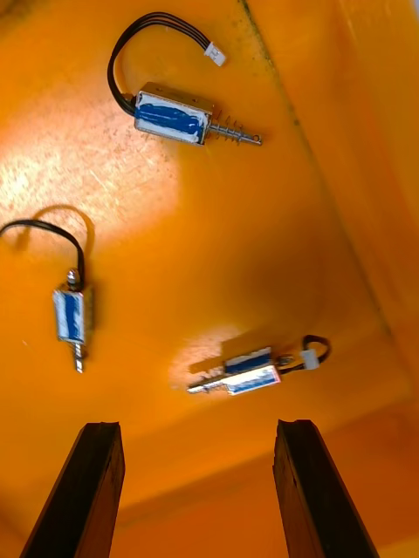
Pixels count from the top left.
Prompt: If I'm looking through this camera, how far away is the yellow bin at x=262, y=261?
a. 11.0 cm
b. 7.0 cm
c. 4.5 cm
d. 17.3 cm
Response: d

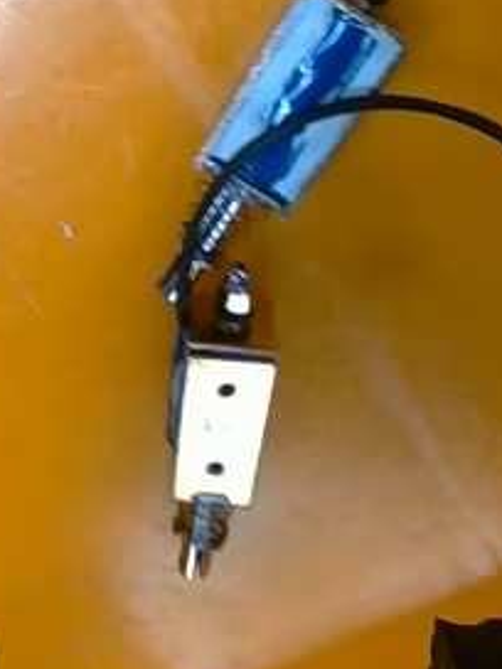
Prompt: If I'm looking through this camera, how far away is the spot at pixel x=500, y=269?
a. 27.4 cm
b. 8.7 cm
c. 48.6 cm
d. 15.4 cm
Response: d

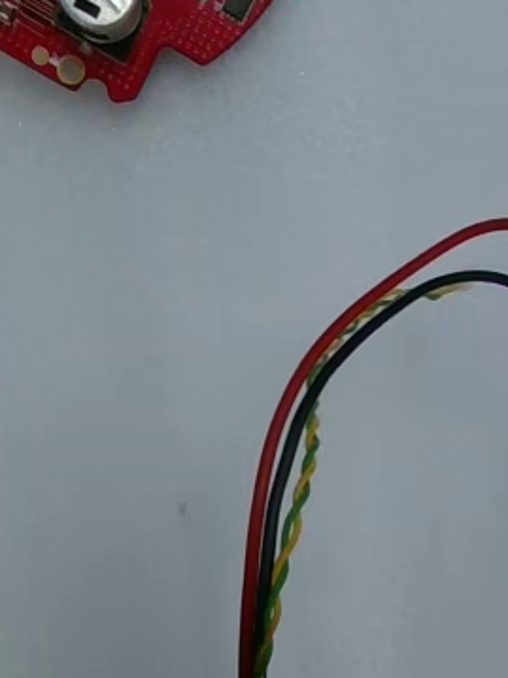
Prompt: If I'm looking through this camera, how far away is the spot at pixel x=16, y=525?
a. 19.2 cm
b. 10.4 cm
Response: a

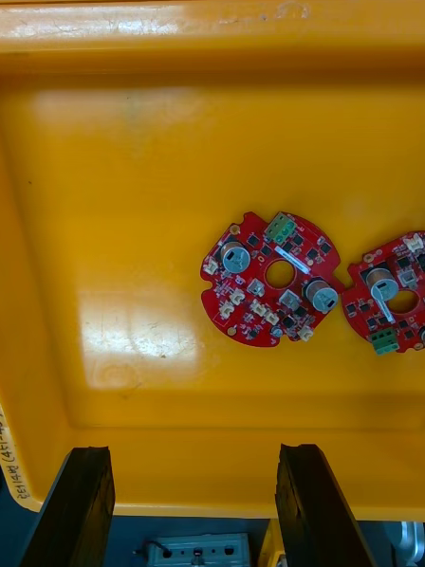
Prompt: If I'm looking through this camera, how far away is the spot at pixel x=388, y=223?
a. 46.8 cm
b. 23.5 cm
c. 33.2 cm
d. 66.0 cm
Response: b

